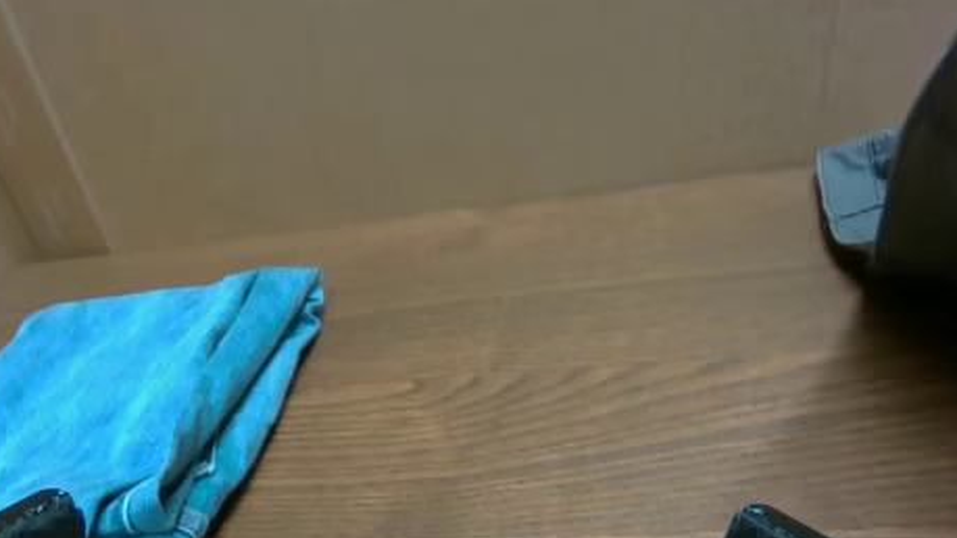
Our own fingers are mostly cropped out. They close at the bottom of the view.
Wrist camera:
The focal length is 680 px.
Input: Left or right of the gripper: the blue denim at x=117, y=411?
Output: That's left.
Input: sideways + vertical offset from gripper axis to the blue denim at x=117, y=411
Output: Go 162 mm to the left and 155 mm down.
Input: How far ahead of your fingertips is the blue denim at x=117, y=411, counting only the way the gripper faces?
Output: 238 mm more.
